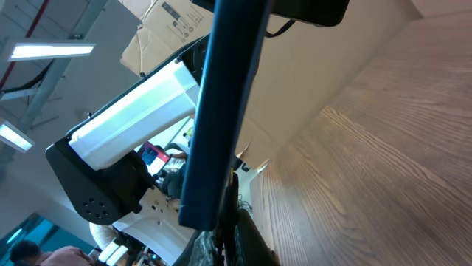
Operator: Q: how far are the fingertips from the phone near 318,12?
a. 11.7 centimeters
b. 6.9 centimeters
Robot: a
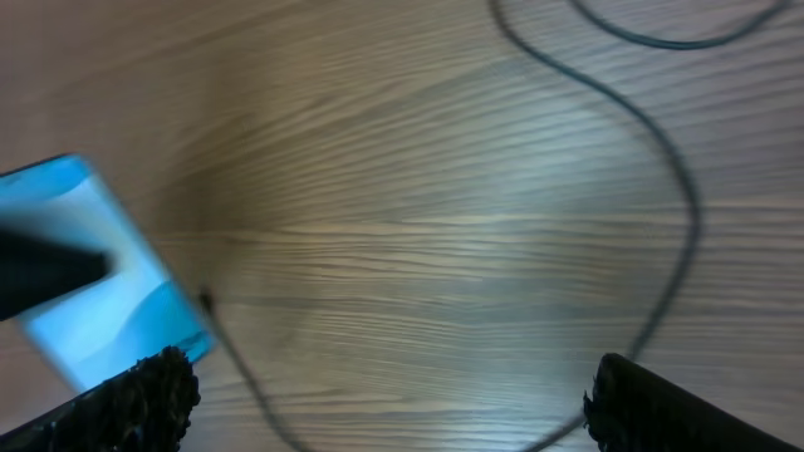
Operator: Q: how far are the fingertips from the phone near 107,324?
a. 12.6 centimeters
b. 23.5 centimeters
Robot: b
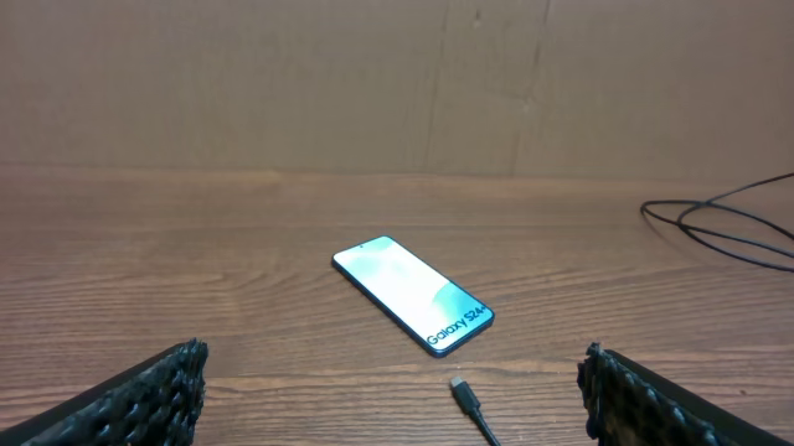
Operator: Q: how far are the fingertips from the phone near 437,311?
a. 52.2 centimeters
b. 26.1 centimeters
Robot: b
